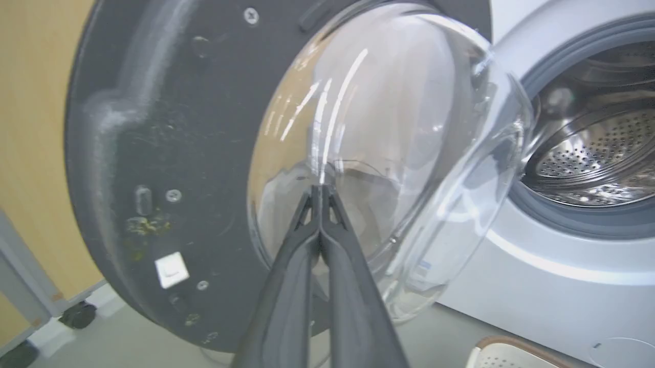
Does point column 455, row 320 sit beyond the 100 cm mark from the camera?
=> No
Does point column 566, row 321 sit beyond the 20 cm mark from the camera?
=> Yes
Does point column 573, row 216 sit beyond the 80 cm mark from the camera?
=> No
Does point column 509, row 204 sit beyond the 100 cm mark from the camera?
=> No
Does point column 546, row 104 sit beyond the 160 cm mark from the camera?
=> No
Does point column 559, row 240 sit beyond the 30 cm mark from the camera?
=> Yes
